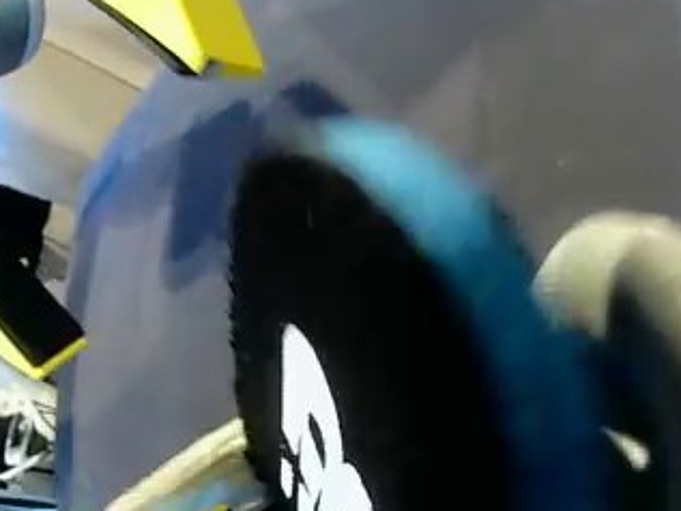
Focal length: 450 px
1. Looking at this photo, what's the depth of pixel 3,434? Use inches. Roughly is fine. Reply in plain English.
In camera coordinates, pixel 3,434 has a depth of 66 inches.
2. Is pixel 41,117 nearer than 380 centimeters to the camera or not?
Yep.
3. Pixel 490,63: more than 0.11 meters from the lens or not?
Yep.
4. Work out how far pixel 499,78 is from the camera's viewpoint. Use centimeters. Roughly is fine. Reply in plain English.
Along the camera's viewing axis, pixel 499,78 is 21 centimeters out.
